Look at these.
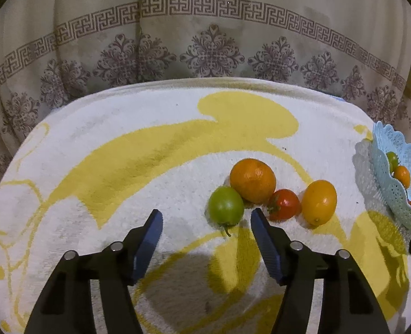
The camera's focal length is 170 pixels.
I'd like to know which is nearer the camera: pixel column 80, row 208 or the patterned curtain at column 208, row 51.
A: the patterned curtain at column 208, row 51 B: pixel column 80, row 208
B
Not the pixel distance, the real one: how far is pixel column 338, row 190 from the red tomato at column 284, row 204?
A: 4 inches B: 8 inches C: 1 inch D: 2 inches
A
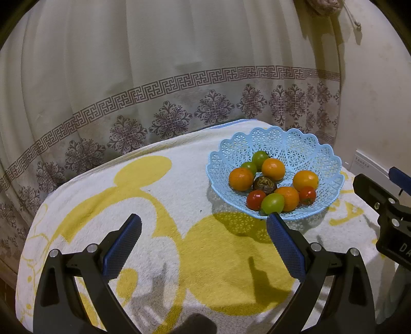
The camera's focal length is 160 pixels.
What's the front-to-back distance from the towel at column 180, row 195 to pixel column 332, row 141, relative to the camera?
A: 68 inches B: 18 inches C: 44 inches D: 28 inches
B
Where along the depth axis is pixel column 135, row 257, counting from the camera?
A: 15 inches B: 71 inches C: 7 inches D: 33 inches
C
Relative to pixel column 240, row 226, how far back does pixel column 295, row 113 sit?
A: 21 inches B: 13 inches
B
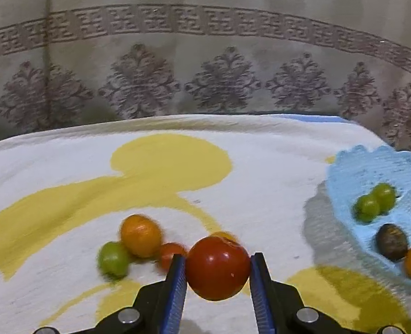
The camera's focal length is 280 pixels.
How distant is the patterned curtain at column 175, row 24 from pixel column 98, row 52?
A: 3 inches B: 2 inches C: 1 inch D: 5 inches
D
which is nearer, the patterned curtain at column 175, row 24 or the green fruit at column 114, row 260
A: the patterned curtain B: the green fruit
B
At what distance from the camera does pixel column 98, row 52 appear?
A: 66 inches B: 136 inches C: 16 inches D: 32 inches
C
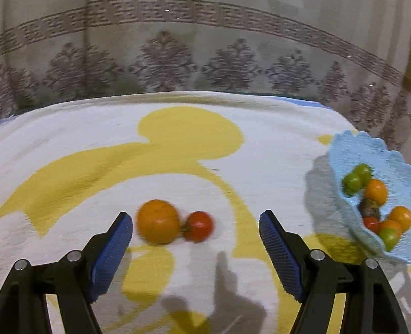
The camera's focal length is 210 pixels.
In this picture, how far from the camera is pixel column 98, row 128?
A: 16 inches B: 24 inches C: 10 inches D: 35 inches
C
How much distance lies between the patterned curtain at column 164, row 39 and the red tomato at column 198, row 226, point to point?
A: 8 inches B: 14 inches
B
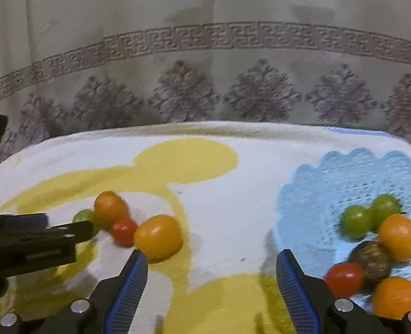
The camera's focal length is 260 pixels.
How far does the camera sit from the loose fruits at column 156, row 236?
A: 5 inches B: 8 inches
B
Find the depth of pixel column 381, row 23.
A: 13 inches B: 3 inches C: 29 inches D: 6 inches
A
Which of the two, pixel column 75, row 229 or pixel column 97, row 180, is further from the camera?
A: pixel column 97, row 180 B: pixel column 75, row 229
A
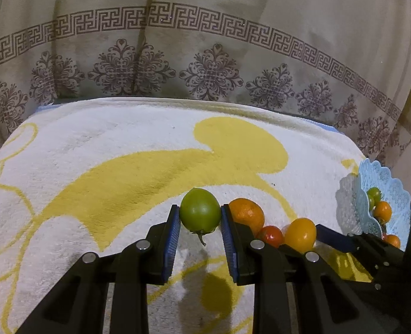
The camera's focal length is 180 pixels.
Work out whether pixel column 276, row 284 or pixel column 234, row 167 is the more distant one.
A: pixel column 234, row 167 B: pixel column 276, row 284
A
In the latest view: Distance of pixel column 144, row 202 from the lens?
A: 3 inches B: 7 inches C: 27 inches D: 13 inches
B
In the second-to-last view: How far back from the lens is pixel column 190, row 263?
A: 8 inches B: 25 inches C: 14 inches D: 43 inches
A
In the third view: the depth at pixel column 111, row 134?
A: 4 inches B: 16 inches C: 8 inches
B
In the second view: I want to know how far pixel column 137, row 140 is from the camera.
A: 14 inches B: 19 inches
B
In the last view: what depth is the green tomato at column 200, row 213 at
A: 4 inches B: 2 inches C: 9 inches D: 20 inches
A
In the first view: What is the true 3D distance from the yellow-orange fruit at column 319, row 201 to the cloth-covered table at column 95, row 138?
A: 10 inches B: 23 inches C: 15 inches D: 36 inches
A
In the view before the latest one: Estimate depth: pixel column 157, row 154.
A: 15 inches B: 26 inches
A
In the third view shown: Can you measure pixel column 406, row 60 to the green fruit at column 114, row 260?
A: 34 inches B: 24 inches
B
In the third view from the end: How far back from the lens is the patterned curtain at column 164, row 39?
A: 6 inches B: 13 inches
B
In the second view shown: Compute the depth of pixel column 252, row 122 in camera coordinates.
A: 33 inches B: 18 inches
B
